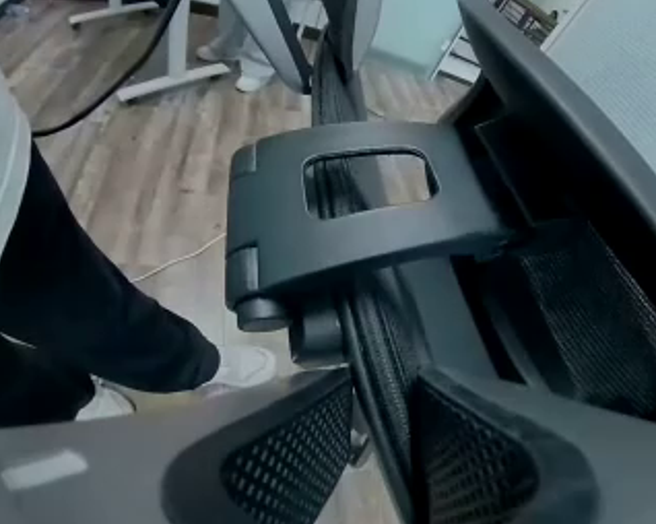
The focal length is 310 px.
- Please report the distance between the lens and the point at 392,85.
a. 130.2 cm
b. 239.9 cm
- b.
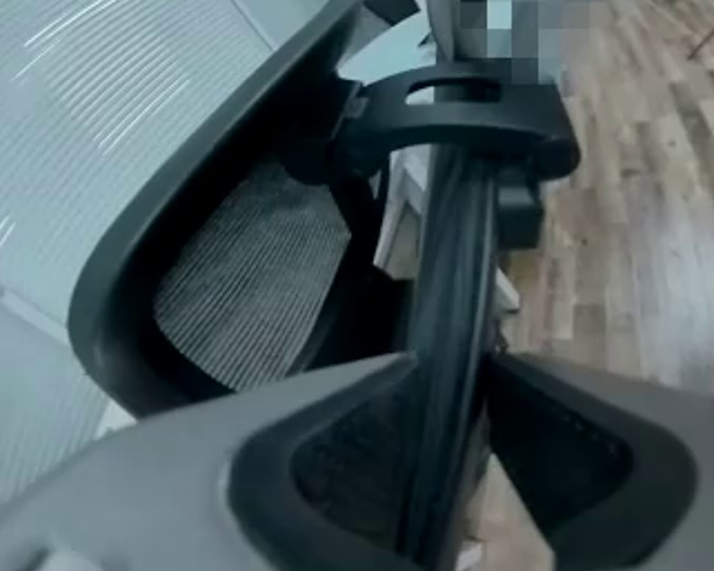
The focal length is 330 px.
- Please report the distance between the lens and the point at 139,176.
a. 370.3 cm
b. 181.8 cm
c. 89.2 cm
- c.
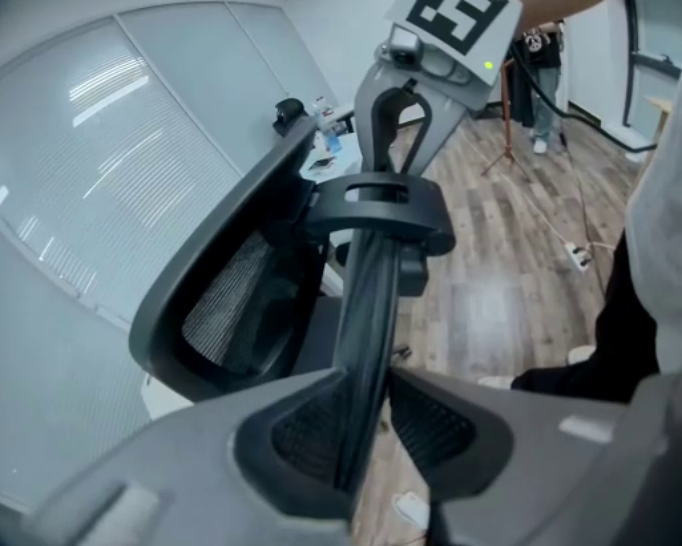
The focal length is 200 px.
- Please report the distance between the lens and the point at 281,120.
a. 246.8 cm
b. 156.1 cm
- b.
